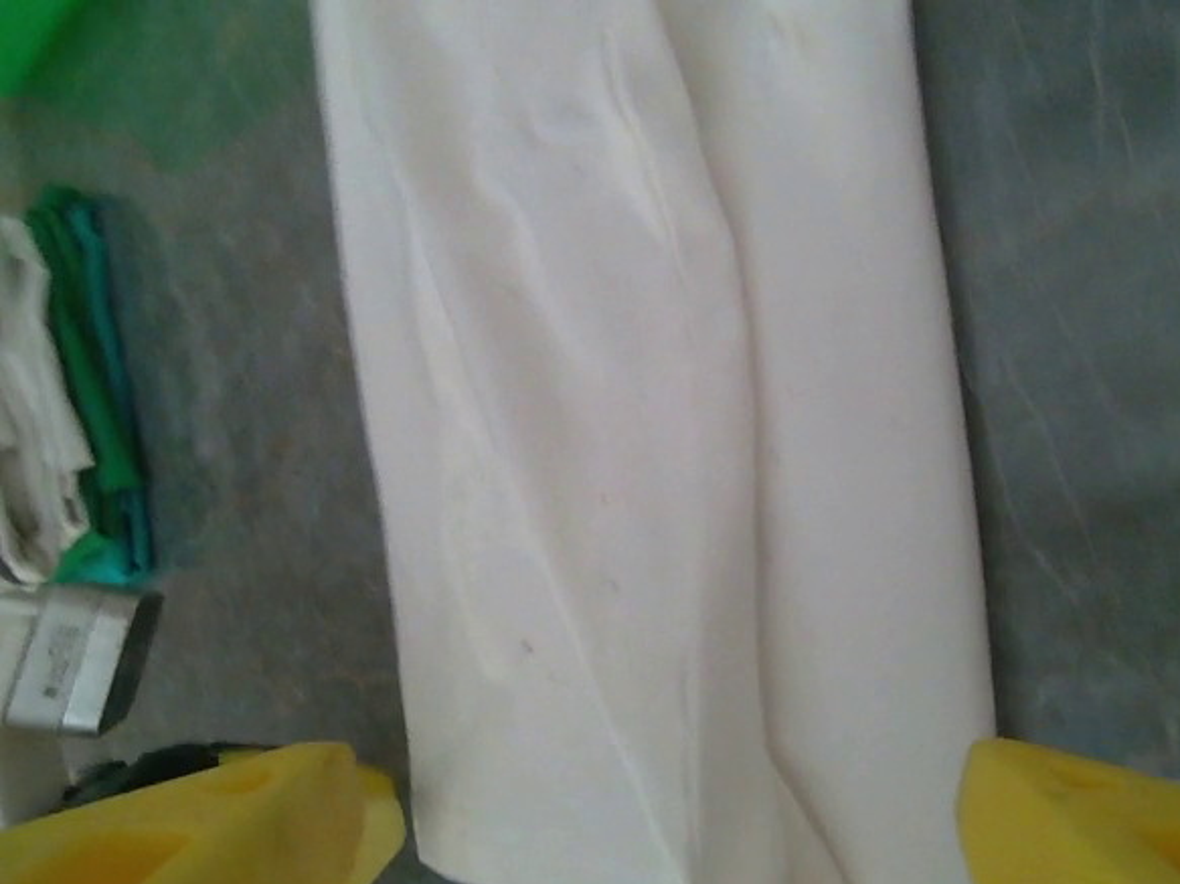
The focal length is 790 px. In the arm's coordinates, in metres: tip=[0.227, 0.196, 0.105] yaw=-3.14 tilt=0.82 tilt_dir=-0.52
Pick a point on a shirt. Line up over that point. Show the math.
Shirt: at (648, 405)
Where the gripper would land: (949, 632)
Error right in the image ≈ -0.074 m
Error up in the image ≈ 0.044 m
Image right, in the arm's axes = (cos(yaw), sin(yaw)) = (cos(-3.14), sin(-3.14)) = (-1.000, -0.002)
Image up, in the arm's axes = (-sin(yaw), cos(yaw)) = (0.002, -1.000)
Move = error right × image right + error up × image up = -0.074 × (-1.000, -0.002) + 0.044 × (0.002, -1.000) = (0.074, -0.044) m
New position = tip + move = (0.227, 0.196) + (0.074, -0.044) = (0.301, 0.152) m
Length of the move = √(0.074² + (-0.044)²) = 0.086 m
Lined up already (within 0.02 m)? 0.086 ≥ 0.02, so no
